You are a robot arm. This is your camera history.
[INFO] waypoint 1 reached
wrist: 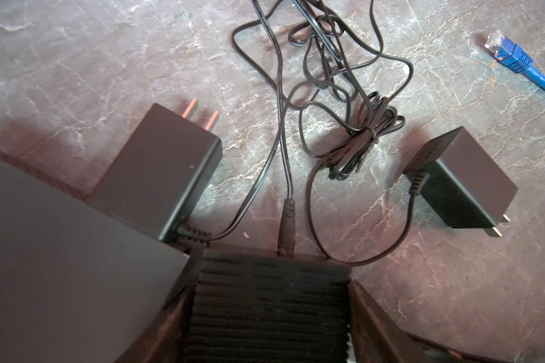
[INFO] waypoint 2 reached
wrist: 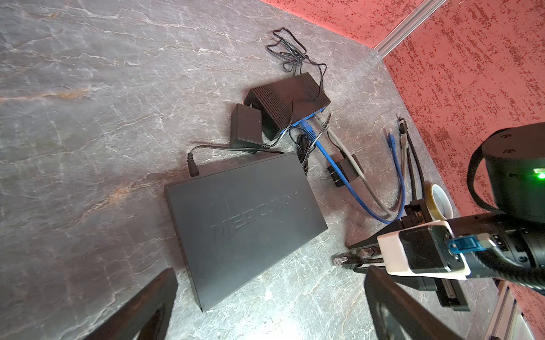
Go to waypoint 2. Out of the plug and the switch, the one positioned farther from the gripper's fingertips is the plug.
